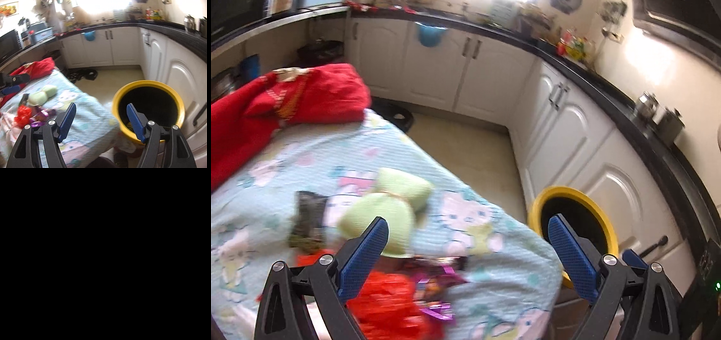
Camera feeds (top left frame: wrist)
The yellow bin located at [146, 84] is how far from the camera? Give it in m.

0.4 meters.

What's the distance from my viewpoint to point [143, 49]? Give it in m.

0.9 meters.

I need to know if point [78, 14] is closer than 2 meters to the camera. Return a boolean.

True

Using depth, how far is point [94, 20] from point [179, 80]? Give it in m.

1.8 meters.

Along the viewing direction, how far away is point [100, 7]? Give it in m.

1.3 meters.

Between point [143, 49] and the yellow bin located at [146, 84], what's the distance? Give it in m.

0.8 meters.

